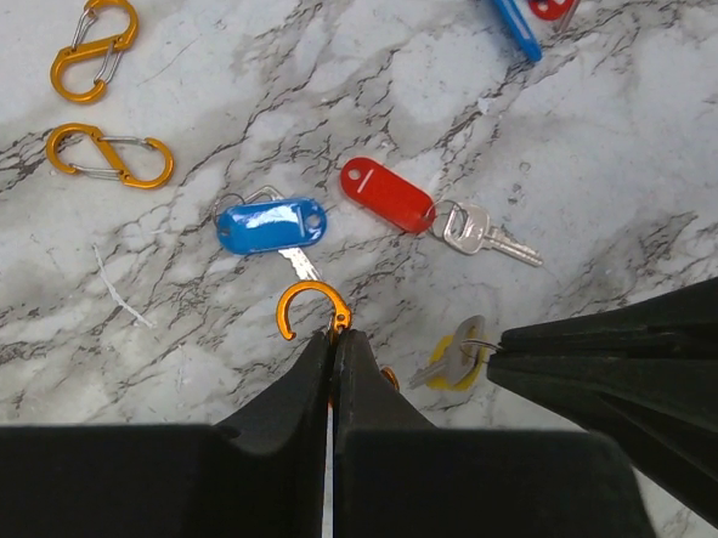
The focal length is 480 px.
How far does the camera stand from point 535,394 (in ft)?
0.445

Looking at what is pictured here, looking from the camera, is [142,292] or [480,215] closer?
[142,292]

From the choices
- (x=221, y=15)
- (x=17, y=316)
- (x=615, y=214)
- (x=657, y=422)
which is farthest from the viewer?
(x=615, y=214)

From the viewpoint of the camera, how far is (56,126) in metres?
0.206

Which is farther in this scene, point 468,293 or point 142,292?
point 468,293

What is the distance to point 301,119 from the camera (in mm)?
224

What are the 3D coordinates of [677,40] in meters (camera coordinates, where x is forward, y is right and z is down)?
(0.263, 0.175, -0.126)

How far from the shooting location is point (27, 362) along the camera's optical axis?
0.640ft

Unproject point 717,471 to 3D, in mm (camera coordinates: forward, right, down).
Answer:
(102, 79, 45)

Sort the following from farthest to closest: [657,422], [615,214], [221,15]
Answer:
[615,214] → [221,15] → [657,422]

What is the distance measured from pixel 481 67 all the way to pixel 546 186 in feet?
0.224

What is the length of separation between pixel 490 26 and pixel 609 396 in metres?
0.203

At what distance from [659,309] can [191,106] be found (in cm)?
19.9

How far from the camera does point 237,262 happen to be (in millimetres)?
213

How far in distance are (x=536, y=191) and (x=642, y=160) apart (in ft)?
0.213

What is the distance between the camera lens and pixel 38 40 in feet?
0.684

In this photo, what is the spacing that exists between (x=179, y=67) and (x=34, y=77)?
6.0 centimetres

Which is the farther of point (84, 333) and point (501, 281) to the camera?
point (501, 281)

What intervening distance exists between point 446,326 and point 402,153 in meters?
0.085

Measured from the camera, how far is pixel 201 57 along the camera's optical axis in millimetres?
219

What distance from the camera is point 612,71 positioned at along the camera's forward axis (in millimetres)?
254

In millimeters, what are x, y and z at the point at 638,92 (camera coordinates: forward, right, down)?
(256, 150, -94)

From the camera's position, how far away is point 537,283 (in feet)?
0.771
